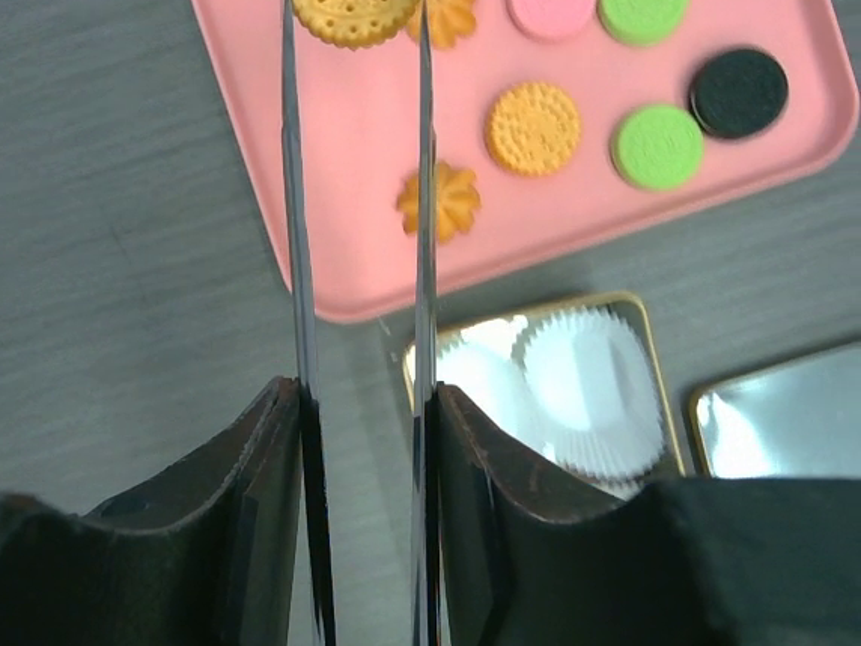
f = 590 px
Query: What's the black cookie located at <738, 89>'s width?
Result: ~4.8cm
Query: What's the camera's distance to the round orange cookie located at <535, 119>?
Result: ~30.1cm
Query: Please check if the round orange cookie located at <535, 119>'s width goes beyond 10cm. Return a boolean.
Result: False
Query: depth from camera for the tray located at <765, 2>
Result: ~30.4cm
